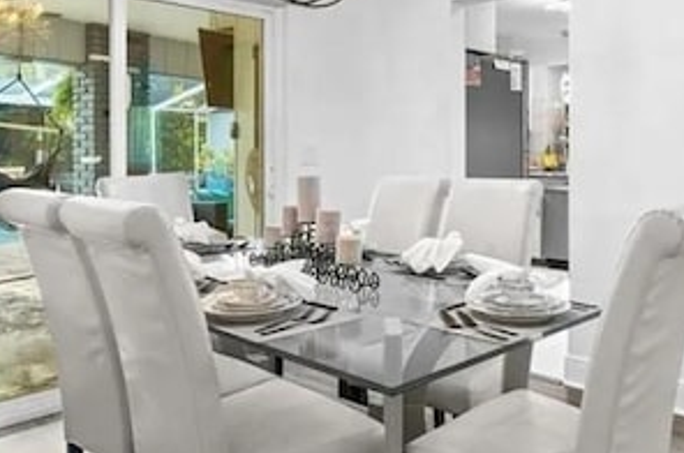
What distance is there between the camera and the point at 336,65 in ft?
14.1

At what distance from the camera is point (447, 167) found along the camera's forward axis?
3.88 meters

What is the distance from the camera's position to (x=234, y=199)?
164 inches

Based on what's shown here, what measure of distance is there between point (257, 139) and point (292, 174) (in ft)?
0.98

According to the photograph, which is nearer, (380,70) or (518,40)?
(380,70)

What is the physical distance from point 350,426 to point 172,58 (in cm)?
261

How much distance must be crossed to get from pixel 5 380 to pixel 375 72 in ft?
8.20

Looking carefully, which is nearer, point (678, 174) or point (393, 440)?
point (393, 440)

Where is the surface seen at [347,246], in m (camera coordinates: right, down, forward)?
(0.03, 0.06, 2.30)

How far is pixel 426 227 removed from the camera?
291 cm

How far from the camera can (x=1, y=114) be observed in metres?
3.21

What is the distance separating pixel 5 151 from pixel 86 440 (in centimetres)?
165

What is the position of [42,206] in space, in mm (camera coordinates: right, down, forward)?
(-744, -59, 1830)

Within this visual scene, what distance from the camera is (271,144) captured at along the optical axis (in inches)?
167

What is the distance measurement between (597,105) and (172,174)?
214cm

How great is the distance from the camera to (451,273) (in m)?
2.35

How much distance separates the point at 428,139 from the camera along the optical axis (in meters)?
3.93

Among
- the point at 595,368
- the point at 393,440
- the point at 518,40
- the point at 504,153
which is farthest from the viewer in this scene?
the point at 518,40

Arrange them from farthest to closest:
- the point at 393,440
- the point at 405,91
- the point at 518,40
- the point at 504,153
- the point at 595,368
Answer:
the point at 518,40
the point at 504,153
the point at 405,91
the point at 393,440
the point at 595,368

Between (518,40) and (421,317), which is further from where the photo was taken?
(518,40)

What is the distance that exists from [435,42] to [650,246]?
2833 mm

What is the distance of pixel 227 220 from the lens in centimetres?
413

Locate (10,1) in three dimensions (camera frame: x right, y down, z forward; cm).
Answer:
(-148, -103, 319)
